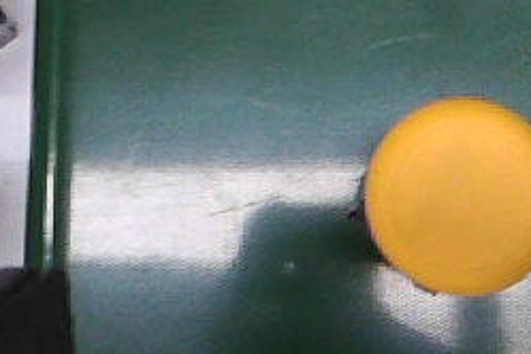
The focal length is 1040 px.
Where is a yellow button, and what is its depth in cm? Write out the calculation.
Pixel: (463, 180)
Endpoints: (411, 276), (518, 115)
Size in the image = √((518 − 411)² + (276 − 115)²) = 193 px
True size ≈ 3.5 cm
Depth = focal length × true size / size in the image = 1040 × 3.5 / 193 = 18.9 cm
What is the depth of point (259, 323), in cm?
23.6
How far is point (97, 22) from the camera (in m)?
0.25
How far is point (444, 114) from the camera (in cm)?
18.9
